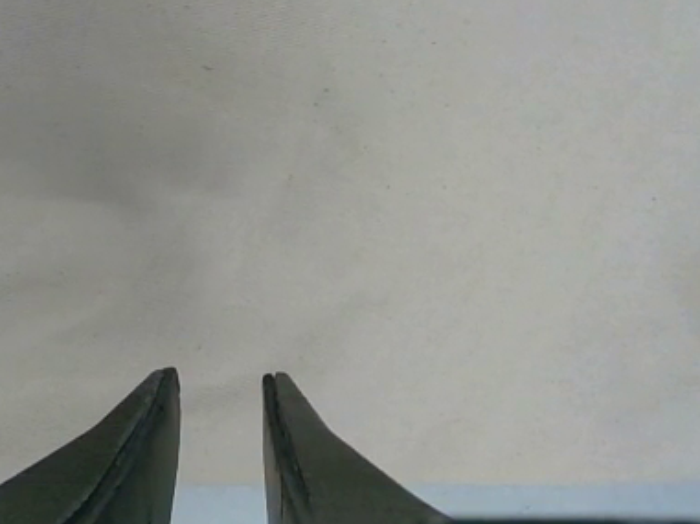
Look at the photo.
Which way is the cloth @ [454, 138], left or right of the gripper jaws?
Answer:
right
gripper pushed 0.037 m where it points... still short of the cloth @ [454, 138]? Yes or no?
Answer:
yes
